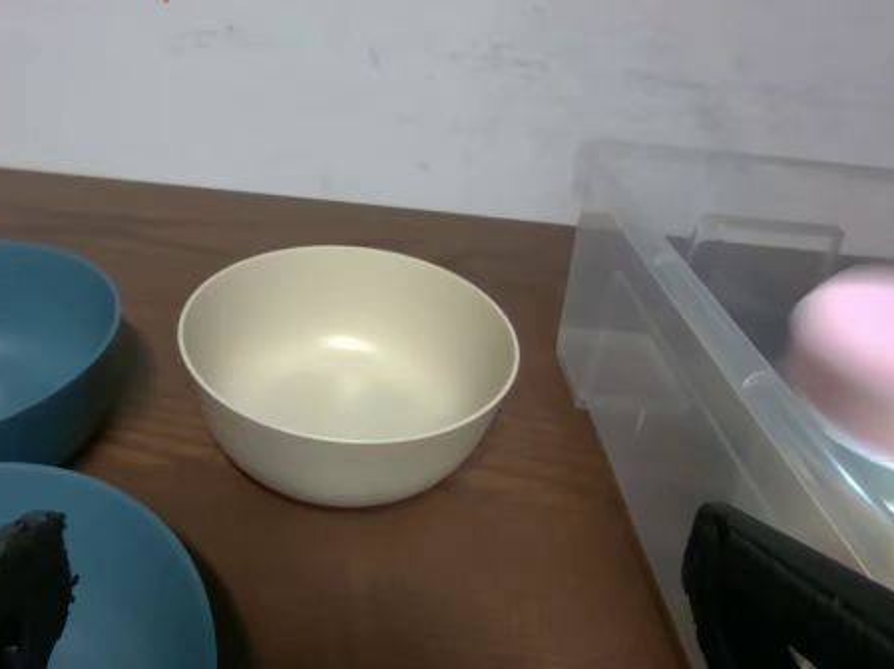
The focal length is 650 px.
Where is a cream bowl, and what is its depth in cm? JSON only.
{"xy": [349, 349], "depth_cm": 40.0}
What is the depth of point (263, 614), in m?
0.258
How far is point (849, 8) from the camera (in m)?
0.502
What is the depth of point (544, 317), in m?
0.471
